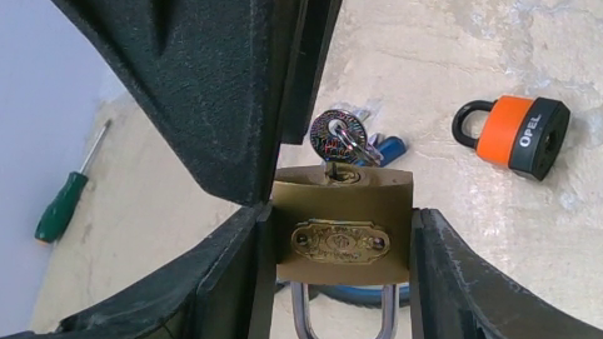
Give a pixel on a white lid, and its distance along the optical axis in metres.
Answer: Not found
